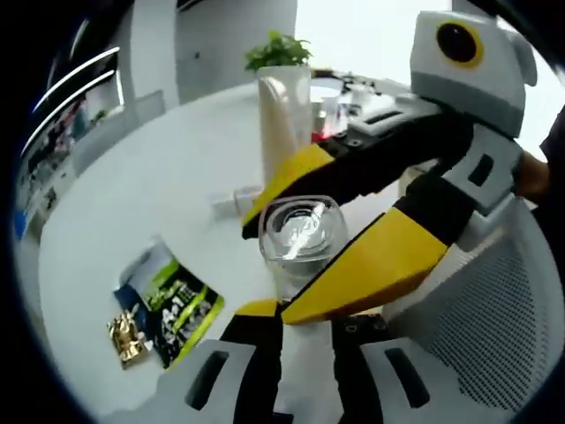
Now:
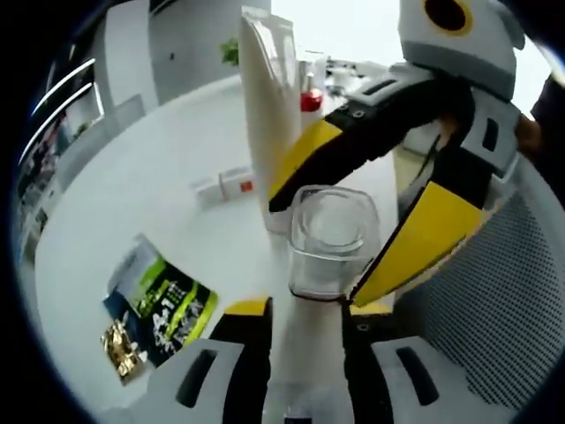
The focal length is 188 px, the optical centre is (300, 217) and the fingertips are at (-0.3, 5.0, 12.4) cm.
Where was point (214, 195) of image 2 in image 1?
[229, 209]
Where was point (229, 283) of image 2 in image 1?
[235, 289]
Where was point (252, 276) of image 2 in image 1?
[254, 283]
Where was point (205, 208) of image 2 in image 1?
[218, 219]
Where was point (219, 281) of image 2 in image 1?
[226, 286]
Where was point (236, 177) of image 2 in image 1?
[249, 194]
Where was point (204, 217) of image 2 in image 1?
[217, 227]
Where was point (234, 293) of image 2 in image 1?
[238, 298]
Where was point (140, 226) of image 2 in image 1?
[156, 227]
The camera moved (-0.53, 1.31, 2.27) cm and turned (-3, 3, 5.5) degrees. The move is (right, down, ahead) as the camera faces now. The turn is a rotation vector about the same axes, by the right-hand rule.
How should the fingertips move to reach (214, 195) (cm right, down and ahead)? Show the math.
In image 1: (229, 209)
Lens distortion: too large to triangulate
Depth by eye ≈ 21.4 cm
Right of the camera ≈ -10.6 cm
Down from the camera ≈ -2.7 cm
From the fingertips = (right, down, depth) − fingertips = (-10.6, -2.7, 21.4) − (-0.3, 5.0, 12.4) = (-10.3, -7.7, 9.0) cm
Would closing now pinch that exact spot? no
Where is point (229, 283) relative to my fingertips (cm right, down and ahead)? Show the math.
In image 1: (235, 289)
Lens distortion: small
Without the rotation = (235, 289) rotated by (3, -3, -5.5) degrees = (232, 285)
Parallax in x = 232 − 229 = 3 px, too small to triangulate
Depth by eye ≈ 15.9 cm
Right of the camera ≈ -6.6 cm
Down from the camera ≈ 6.2 cm
From the fingertips = (right, down, depth) − fingertips = (-6.6, 6.2, 15.9) − (-0.3, 5.0, 12.4) = (-6.3, 1.2, 3.5) cm
Would closing now pinch that exact spot? no
